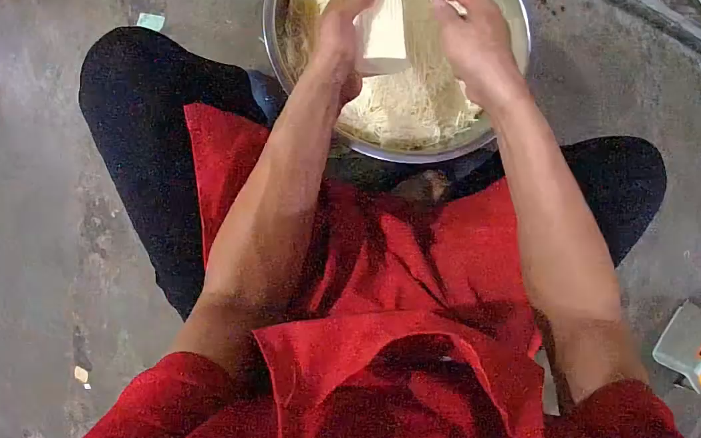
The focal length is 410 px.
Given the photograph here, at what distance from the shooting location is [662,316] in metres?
1.025

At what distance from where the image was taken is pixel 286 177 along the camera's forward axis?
15.52 inches

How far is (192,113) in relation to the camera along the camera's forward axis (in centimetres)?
38.7

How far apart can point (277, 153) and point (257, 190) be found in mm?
42

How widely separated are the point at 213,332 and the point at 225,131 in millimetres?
218

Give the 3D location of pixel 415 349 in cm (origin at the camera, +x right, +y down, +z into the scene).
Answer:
(4.0, 8.1, 24.3)

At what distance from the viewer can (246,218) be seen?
0.384 metres

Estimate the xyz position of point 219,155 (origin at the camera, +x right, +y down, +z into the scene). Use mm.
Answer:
(-132, -63, 398)

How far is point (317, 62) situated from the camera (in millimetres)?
394

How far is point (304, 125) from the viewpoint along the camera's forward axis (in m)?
0.402

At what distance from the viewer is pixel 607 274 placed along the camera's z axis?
0.332 meters

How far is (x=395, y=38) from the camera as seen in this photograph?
1.353 feet

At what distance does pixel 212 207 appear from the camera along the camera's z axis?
40.4cm

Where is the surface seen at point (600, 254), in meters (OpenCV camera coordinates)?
(0.237, 0.039, 0.340)

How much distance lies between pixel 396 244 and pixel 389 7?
277 millimetres
